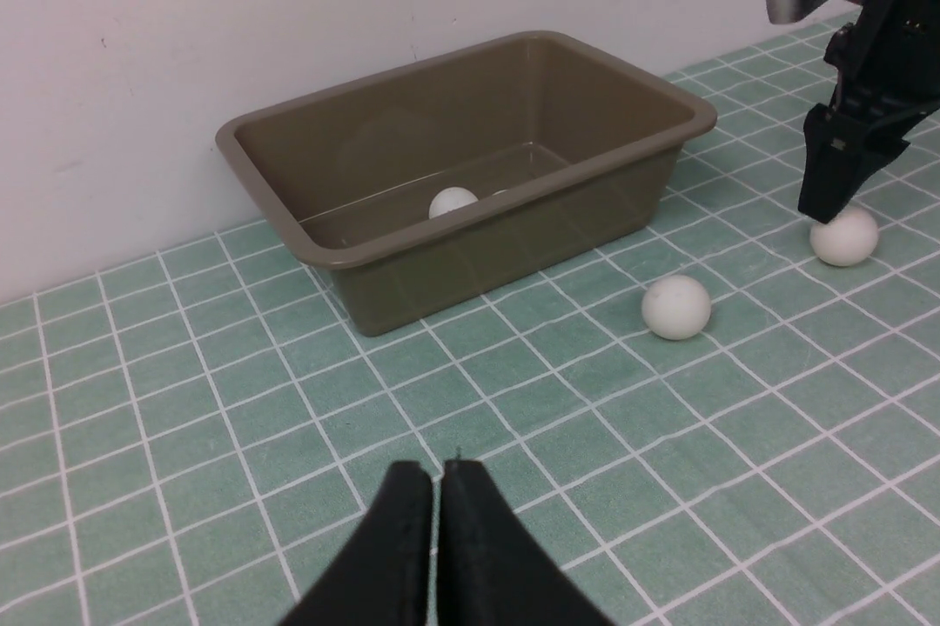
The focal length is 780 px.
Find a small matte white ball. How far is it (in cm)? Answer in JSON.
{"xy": [675, 301], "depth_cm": 47.6}
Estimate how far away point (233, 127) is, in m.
0.59
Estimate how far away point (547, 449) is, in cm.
44.2
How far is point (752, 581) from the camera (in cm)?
36.9
